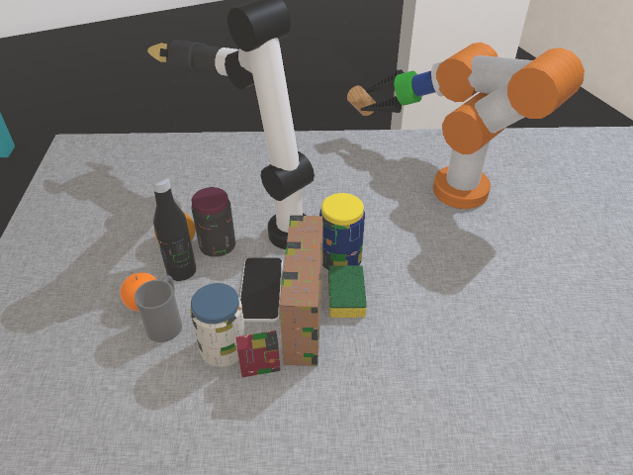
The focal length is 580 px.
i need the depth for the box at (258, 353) 95.1 cm.
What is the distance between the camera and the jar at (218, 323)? 92.1 cm.
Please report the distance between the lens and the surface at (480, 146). 117.7 cm.
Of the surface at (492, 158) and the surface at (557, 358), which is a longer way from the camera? The surface at (492, 158).
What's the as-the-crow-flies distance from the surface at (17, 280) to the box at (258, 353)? 55.0 cm.
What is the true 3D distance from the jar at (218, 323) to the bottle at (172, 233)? 22.8 cm.
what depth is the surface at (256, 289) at 112.2 cm.
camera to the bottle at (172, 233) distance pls 106.1 cm.
